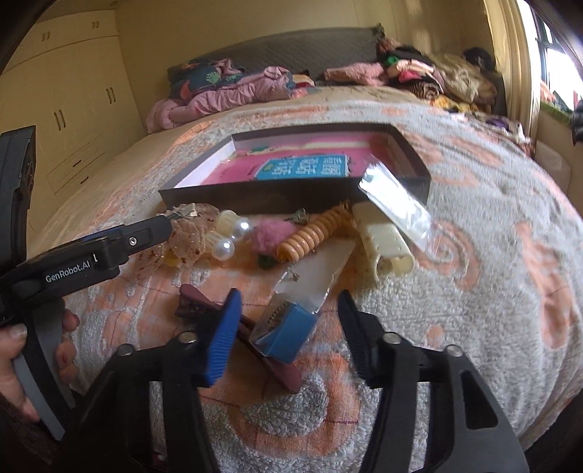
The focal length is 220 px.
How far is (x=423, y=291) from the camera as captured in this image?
0.135 metres

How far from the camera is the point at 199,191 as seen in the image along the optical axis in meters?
0.221

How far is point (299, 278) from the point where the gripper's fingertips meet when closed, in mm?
34

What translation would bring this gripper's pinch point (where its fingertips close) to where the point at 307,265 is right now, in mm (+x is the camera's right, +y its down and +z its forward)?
(12, -17, 37)

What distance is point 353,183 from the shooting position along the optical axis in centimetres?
18.0

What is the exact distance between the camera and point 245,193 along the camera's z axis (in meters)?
0.211

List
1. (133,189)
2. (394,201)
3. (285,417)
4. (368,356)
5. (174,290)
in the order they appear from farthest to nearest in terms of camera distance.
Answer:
(133,189) → (174,290) → (394,201) → (285,417) → (368,356)

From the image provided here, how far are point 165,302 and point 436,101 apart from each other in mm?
1732

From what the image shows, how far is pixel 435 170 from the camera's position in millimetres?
239

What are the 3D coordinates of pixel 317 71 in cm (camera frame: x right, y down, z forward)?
(24.6, -146.3, 153.8)

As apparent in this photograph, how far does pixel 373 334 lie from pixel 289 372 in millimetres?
58

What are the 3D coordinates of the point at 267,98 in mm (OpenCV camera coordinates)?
(-130, -814, 1109)

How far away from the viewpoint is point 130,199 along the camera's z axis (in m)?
0.357

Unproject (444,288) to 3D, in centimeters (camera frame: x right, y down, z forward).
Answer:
(11.2, 3.6, 13.1)

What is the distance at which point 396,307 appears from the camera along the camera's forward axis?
13.2 centimetres

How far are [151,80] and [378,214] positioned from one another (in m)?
3.005

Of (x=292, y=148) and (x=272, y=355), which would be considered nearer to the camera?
(x=272, y=355)

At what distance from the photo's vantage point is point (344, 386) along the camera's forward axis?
0.336 feet

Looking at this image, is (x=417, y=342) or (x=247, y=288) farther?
(x=247, y=288)

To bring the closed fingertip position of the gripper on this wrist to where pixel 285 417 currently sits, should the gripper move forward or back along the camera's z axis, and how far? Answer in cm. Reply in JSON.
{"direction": "back", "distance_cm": 3.4}

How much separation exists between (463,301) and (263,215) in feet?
0.641

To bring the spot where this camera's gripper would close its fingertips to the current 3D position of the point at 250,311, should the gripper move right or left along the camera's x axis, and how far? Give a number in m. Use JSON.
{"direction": "left", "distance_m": 0.029}

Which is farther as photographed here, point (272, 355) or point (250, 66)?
point (250, 66)

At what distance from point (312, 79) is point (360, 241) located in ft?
6.570

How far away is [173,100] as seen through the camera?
3.977 feet

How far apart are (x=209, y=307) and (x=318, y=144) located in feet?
1.045

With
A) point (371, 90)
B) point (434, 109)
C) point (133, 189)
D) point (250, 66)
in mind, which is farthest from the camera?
point (250, 66)
